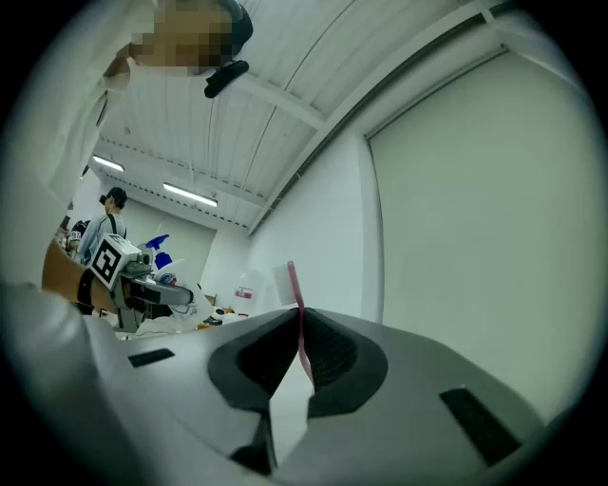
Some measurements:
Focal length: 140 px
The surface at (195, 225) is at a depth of 368.4 cm.
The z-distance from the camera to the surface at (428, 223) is 52.2 cm.
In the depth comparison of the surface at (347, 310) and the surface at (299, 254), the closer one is the surface at (347, 310).
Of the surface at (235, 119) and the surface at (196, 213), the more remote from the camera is the surface at (196, 213).
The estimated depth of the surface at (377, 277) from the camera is 64.2 cm.
